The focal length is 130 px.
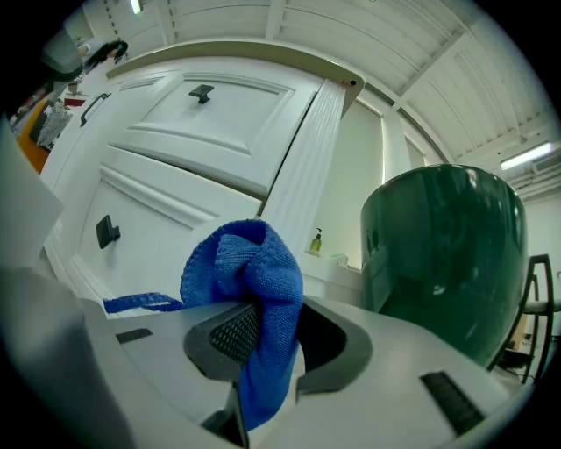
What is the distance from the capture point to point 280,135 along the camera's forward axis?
14.0 centimetres

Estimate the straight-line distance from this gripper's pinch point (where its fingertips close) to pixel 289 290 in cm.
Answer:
2.8

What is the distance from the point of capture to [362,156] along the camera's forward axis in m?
1.06

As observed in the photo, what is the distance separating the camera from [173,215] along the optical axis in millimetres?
109

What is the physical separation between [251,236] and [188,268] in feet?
0.20

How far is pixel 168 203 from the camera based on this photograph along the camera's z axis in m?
0.11

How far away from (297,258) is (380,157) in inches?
66.14

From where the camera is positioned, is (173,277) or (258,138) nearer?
(173,277)

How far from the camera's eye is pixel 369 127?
117.5 cm

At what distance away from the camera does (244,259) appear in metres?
0.09

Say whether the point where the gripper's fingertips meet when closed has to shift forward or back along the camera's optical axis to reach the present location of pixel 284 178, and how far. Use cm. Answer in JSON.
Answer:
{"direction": "forward", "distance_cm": 2.4}

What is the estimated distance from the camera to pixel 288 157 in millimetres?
135

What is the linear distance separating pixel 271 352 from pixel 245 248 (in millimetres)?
82

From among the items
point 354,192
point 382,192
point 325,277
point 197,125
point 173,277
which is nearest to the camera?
point 173,277

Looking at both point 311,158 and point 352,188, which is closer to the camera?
point 311,158

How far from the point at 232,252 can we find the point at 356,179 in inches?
47.96

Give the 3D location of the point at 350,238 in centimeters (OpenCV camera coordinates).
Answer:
(51.3, 6.2, 91.1)

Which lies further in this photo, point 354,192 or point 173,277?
point 354,192

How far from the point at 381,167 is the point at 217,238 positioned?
1.62 metres

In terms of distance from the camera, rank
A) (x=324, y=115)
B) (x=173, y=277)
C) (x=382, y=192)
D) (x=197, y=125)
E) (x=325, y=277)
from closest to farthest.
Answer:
(x=173, y=277), (x=197, y=125), (x=324, y=115), (x=382, y=192), (x=325, y=277)

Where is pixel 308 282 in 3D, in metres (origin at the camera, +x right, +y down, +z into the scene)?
(0.133, 0.251, 0.607)

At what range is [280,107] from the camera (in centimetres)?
14.8

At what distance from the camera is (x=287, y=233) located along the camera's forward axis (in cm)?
12.4

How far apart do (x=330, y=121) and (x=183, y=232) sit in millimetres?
236

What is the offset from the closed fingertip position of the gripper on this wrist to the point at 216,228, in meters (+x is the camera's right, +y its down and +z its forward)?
(-0.051, -0.055, 0.007)

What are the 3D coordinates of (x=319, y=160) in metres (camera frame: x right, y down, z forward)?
(0.046, -0.081, 0.141)

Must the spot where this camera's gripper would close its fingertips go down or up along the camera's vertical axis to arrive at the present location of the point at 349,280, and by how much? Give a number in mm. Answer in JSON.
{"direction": "down", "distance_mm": 212}
